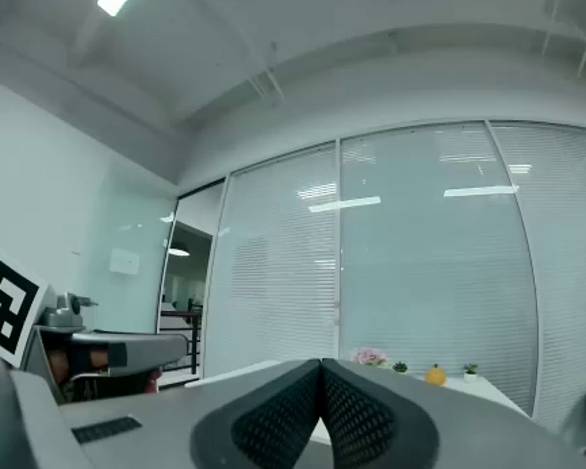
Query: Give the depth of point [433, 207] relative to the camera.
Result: 1.016 meters.
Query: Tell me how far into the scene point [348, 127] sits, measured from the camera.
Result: 1.491 meters.
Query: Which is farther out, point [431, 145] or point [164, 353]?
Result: Point [431, 145].
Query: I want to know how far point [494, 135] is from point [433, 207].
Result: 0.749 meters.
